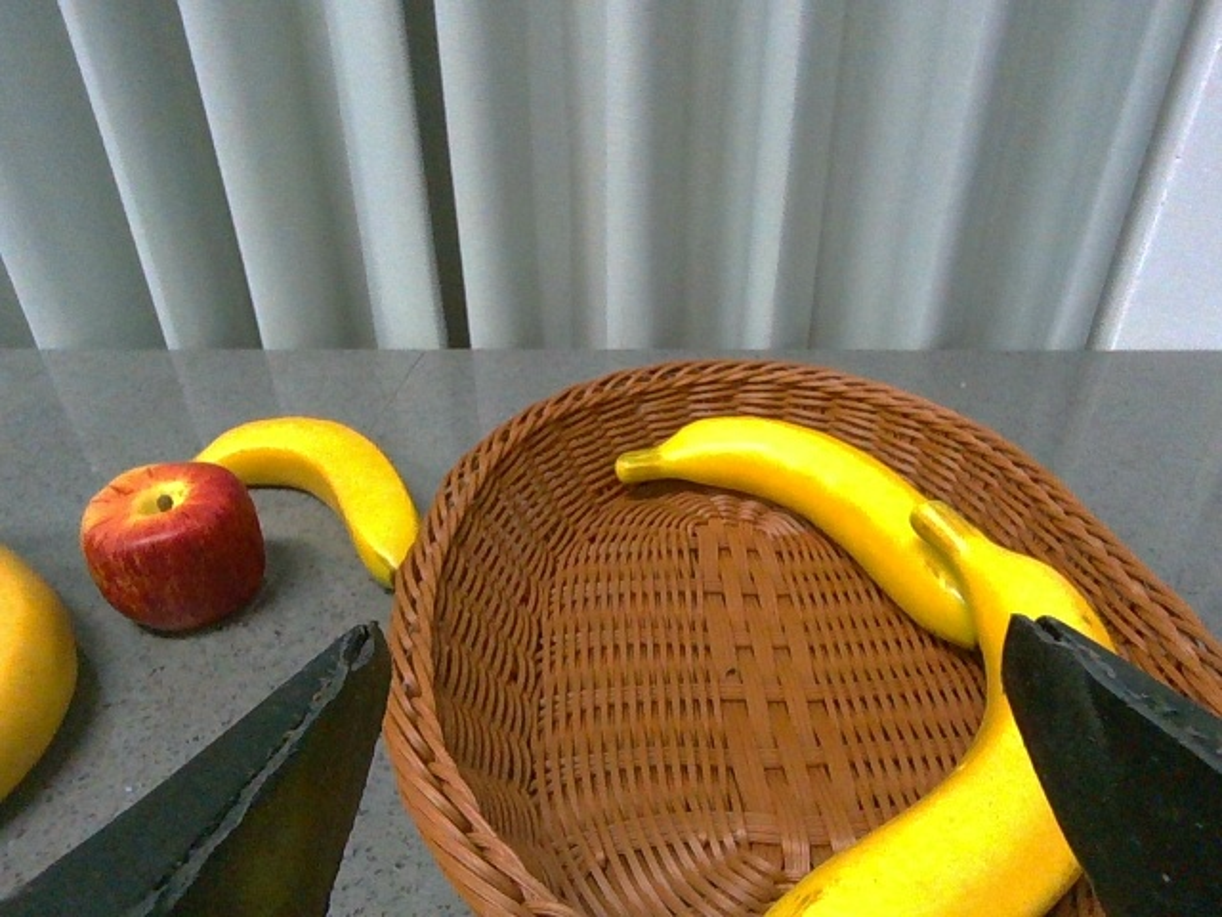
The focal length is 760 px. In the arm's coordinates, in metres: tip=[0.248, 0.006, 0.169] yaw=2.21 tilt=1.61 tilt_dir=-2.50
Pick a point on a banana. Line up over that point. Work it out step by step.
Banana: at (327, 480)
Going straight down, the gripper lands: below the image
Offset right in the image ~ -0.159 m
Offset up in the image ~ 0.264 m
Image right, in the arm's axes = (cos(yaw), sin(yaw)) = (cos(2.21), sin(2.21)) = (-0.597, 0.803)
Image up, in the arm's axes = (-sin(yaw), cos(yaw)) = (-0.803, -0.597)
Move = offset right * image right + offset up * image up = -0.159 * (-0.597, 0.803) + 0.264 * (-0.803, -0.597) = (-0.117, -0.285) m
Goal = tip + move = (0.248, 0.006) + (-0.117, -0.285) = (0.131, -0.279) m
Length of the move = sqrt((-0.117)**2 + (-0.285)**2) = 0.308 m
Lined up before the move (within 0.02 m)? 0.308 >= 0.02, so no
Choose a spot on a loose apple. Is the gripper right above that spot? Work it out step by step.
Loose apple: at (174, 545)
Going straight down, the gripper lands: below the image
Offset right in the image ~ -0.190 m
Offset up in the image ~ 0.179 m
Image right, in the arm's axes = (cos(yaw), sin(yaw)) = (cos(2.21), sin(2.21)) = (-0.597, 0.803)
Image up, in the arm's axes = (-sin(yaw), cos(yaw)) = (-0.803, -0.597)
Move = offset right * image right + offset up * image up = -0.190 * (-0.597, 0.803) + 0.179 * (-0.803, -0.597) = (-0.030, -0.259) m
Goal = tip + move = (0.248, 0.006) + (-0.030, -0.259) = (0.218, -0.253) m
Length of the move = sqrt((-0.030)**2 + (-0.259)**2) = 0.261 m
Lined up (within 0.02 m)? 0.261 >= 0.02, so no
